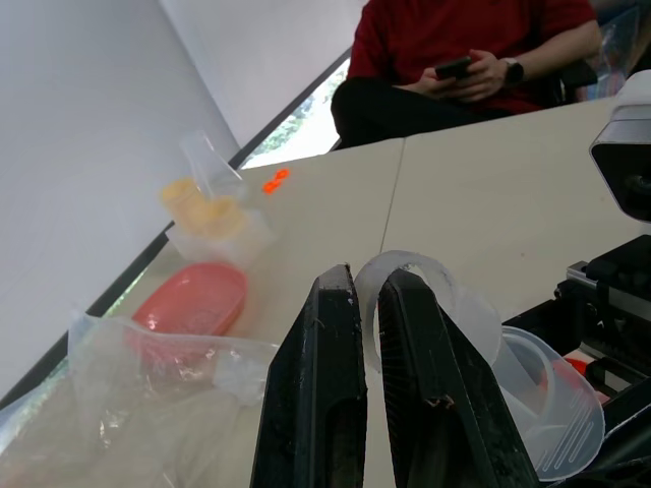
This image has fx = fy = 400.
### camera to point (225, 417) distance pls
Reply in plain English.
The z-distance from the camera to point (225, 417) is 35 centimeters.

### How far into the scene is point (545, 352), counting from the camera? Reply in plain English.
The camera is separated from point (545, 352) by 12 centimeters.

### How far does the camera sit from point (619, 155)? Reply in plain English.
From the lens, point (619, 155) is about 13 centimeters away.

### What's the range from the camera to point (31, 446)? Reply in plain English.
From the viewpoint of this photo, point (31, 446) is 36 centimeters away.

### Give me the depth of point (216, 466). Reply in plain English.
The estimated depth of point (216, 466) from the camera is 33 centimeters.

